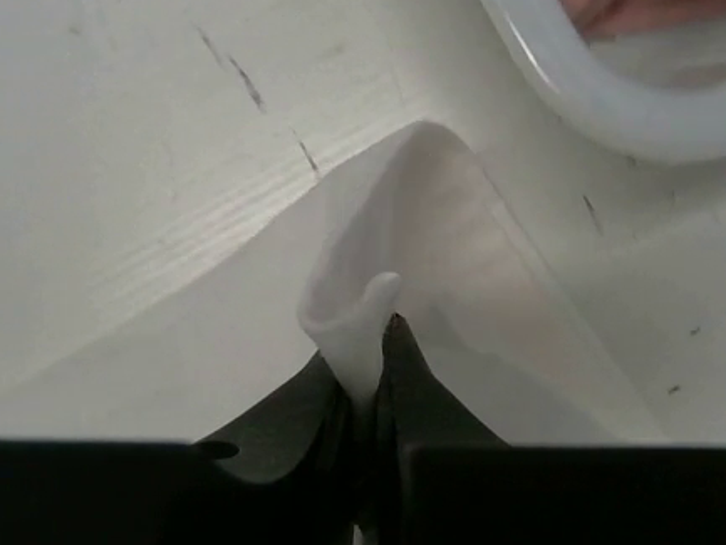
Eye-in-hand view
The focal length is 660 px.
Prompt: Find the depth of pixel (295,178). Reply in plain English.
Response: Roughly 0.240 metres.

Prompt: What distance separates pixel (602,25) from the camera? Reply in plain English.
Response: Roughly 0.218 metres.

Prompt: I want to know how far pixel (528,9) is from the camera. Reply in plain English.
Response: That's 0.130 metres.

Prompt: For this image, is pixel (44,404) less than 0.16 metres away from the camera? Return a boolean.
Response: False

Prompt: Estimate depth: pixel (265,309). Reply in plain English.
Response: Maybe 0.242 metres.

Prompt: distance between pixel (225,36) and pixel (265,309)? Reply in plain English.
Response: ~0.101 metres

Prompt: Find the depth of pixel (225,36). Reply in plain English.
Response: Roughly 0.241 metres from the viewpoint.

